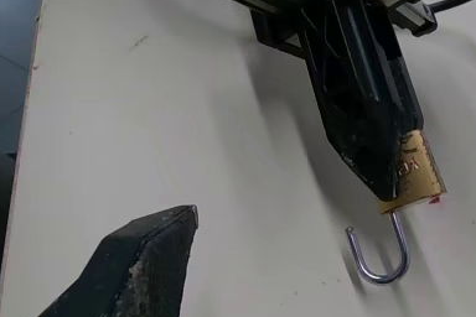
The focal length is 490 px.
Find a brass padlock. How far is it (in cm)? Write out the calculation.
Pixel: (413, 171)
Edge pixels: (399, 145), (413, 203)
Span in pixels = √((413 − 399)² + (203 − 145)²) = 60 px
True span ≈ 2.1 cm
Distance from the camera = focal length × true span ÷ span in pixels = 490 × 2.1 ÷ 60 = 17.1 cm
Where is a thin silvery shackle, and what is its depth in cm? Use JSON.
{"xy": [381, 255], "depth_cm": 19.1}
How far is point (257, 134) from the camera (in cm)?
21.2
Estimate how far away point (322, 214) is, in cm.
19.6
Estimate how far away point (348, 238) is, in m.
0.192
